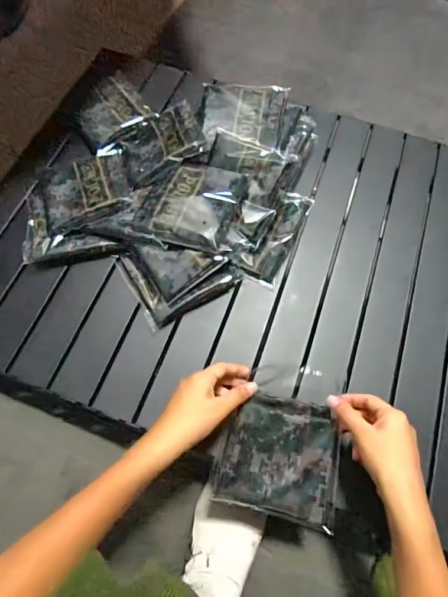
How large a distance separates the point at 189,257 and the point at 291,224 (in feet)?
0.530

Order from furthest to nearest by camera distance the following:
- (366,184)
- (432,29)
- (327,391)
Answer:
(432,29), (366,184), (327,391)

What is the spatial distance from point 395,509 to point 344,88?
154.5cm

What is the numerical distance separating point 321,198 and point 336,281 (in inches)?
5.63

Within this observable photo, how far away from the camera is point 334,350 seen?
465 mm

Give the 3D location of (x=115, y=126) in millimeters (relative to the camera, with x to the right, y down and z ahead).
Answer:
(-177, -281, 585)

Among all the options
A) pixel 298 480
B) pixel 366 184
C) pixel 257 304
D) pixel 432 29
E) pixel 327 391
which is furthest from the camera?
pixel 432 29

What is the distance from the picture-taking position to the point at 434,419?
442 millimetres

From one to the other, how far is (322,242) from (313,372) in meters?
0.197

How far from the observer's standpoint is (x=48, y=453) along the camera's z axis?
1.439 ft

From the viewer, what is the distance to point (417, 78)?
4.625 feet

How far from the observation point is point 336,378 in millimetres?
453

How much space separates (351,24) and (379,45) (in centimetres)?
15.0

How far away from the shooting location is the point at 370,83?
4.666 feet

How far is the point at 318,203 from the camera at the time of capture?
0.561m

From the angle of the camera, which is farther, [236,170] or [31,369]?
[236,170]

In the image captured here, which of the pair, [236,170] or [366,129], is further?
[366,129]

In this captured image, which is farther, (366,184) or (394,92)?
(394,92)

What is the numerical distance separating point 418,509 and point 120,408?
329mm

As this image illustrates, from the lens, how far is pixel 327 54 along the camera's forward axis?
4.743ft

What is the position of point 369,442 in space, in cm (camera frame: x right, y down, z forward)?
(14.7, 14.5, 36.1)

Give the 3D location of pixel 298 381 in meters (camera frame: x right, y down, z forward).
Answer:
(0.095, 0.106, 0.458)

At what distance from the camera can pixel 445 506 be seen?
0.413 meters
